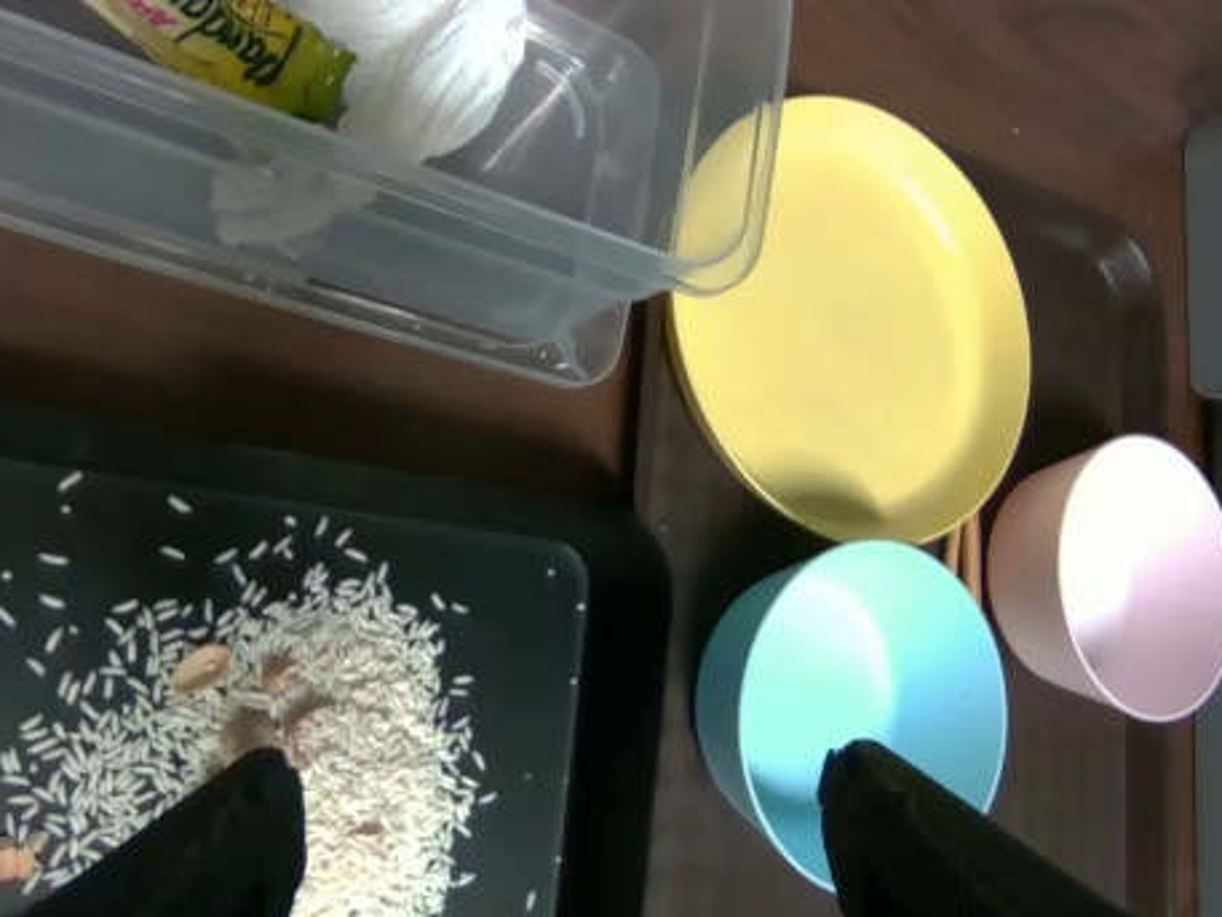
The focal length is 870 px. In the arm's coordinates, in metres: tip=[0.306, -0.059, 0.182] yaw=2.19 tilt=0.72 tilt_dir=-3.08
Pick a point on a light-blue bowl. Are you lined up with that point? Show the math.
Light-blue bowl: at (854, 656)
Spot straight below the gripper: (291, 670)
Error right in the image ≈ 0.209 m
Error up in the image ≈ 0.002 m
Image right, in the arm's axes = (cos(yaw), sin(yaw)) = (cos(2.19), sin(2.19)) = (-0.580, 0.814)
Image up, in the arm's axes = (-sin(yaw), cos(yaw)) = (-0.814, -0.580)
Move = error right × image right + error up × image up = 0.209 × (-0.580, 0.814) + 0.002 × (-0.814, -0.580) = (-0.123, 0.169) m
Target = tip + move = (0.306, -0.059) + (-0.123, 0.169) = (0.183, 0.110) m
Distance to move = √((-0.123)² + 0.169²) = 0.209 m
Lined up (within 0.02 m)? 0.209 ≥ 0.02, so no
